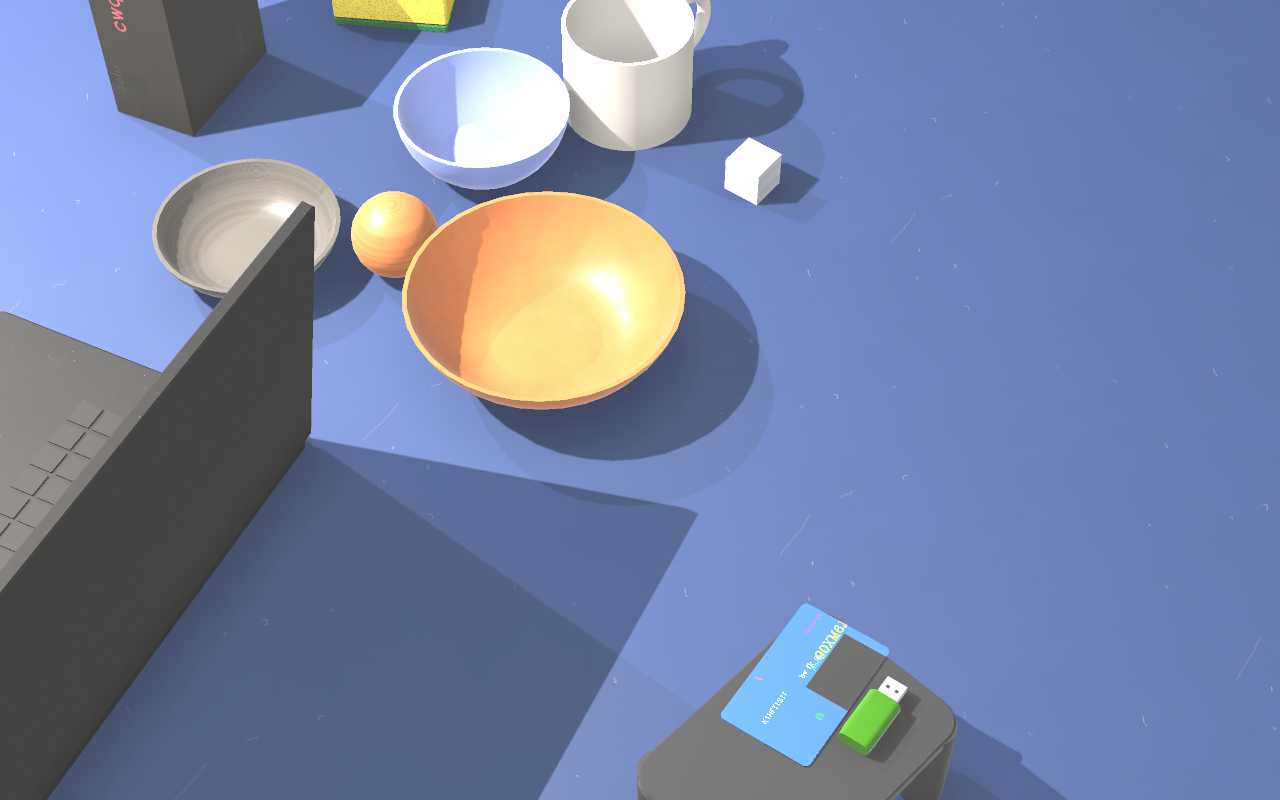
Input: Give me the depth of point (625, 632). Reply in plain English.
Output: 1.2 meters or so.
Input: Distance of point (1080, 498) from the lens? Reply in plain English.
Output: That's 1.2 meters.
Input: Looking at this photo, what's the depth of the mug at (630, 90)? Reply in plain English.
Output: About 1.4 meters from the camera.
Input: The bowl at (543, 299): less than 2.8 meters from camera?
Output: yes
